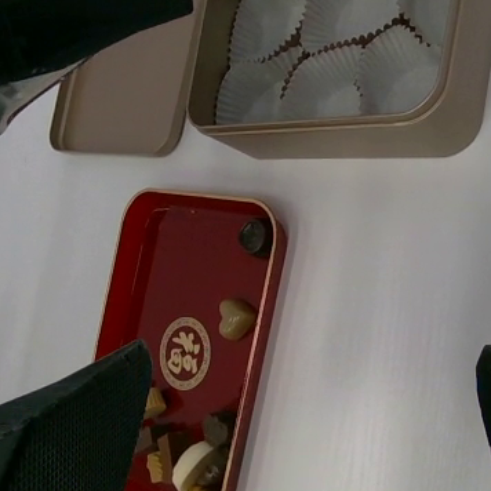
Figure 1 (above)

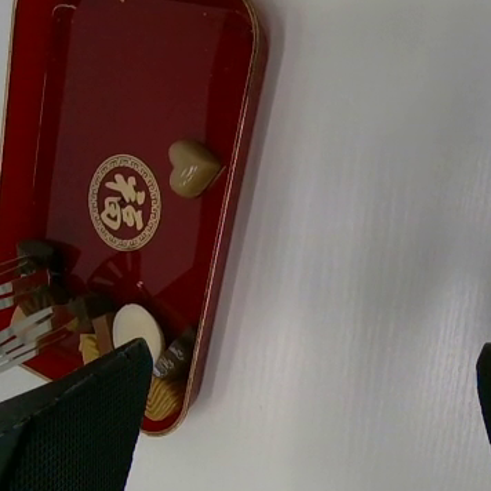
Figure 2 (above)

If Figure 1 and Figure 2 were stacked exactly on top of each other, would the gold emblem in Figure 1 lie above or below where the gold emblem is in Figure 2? below
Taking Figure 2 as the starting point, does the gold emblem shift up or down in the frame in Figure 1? down
